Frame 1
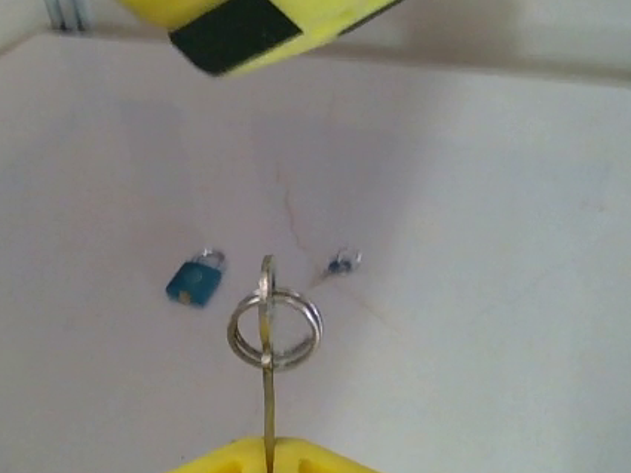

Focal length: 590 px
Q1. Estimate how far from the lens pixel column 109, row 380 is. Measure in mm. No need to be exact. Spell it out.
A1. Two hundred ninety millimetres

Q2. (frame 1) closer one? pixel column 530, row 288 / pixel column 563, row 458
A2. Pixel column 563, row 458

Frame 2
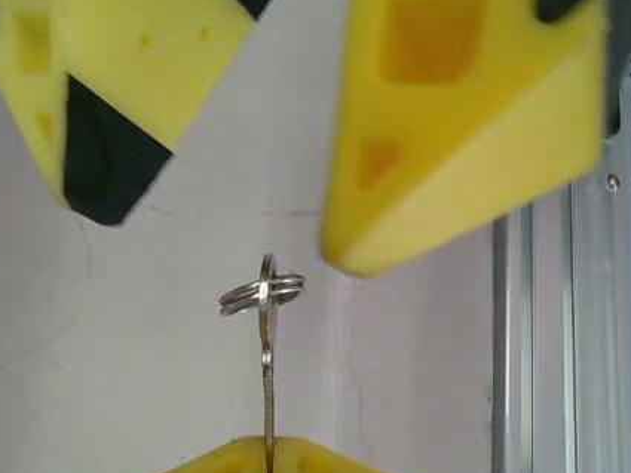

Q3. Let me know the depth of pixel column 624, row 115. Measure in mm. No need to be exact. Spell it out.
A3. Four hundred twelve millimetres

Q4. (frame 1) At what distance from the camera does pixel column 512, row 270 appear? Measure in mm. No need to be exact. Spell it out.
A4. Three hundred forty-nine millimetres

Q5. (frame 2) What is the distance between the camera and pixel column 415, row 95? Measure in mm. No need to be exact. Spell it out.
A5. Sixty-five millimetres

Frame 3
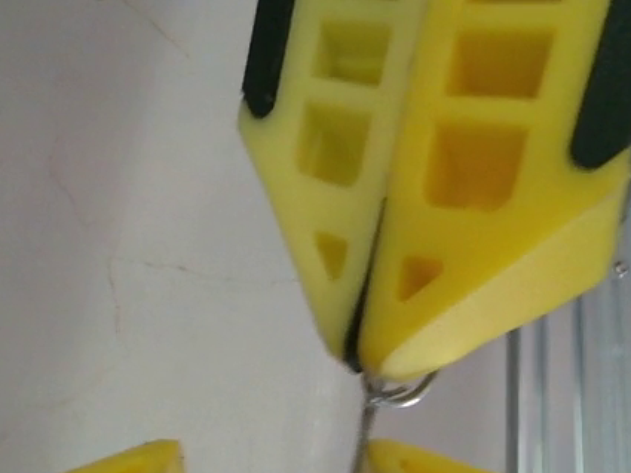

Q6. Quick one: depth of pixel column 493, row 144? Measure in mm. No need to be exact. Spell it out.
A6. Seventy-three millimetres

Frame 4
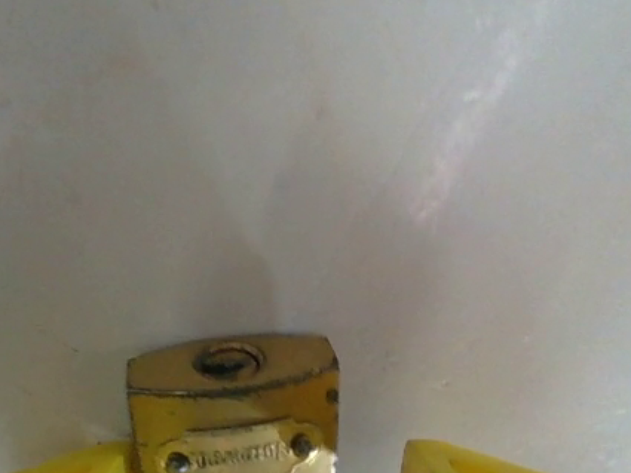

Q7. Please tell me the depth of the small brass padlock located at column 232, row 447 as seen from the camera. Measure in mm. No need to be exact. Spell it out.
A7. Seventy-seven millimetres

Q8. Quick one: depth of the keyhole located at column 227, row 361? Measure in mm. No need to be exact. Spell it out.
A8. Eighty-three millimetres

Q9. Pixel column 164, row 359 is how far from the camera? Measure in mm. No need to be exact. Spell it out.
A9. Eighty-two millimetres

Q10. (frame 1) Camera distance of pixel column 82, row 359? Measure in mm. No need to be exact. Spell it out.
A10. Three hundred millimetres

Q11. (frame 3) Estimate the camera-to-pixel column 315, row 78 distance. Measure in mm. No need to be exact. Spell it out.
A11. Eighty-one millimetres

